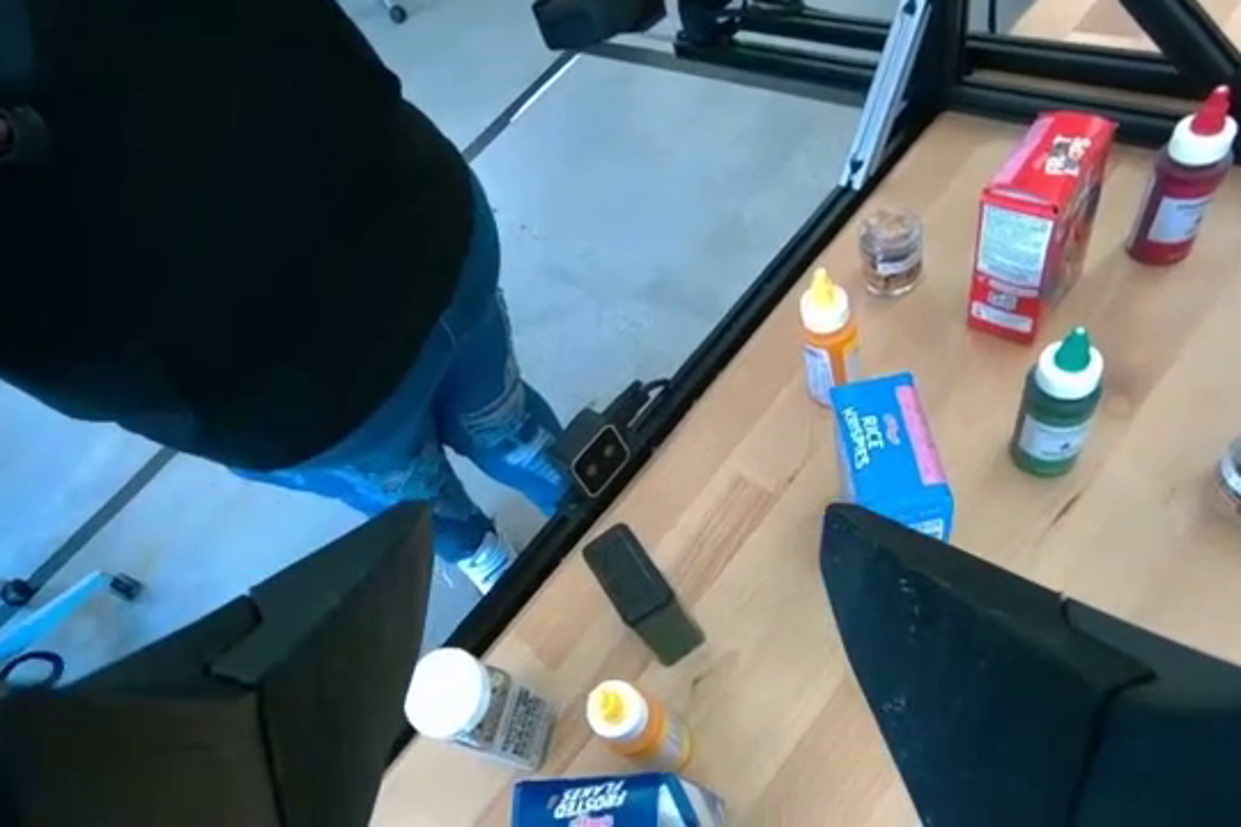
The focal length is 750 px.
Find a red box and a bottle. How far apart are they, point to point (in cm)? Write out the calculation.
Red box: pixel (1039, 196), depth ~ 39.9 cm
Bottle: pixel (1193, 164), depth ~ 42.1 cm
Offset across the image ~ 10.5 cm
Depth offset = 42.1 - 39.9 = 2.2 cm
Straight-line distance = sqrt(offset across the image**2 + depth offset**2) = sqrt(10.5**2 + 2.2**2) = 10.7 cm
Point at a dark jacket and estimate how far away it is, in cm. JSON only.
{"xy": [191, 279], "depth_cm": 52.2}
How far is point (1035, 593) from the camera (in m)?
0.07
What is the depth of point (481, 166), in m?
2.35
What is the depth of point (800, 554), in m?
0.47
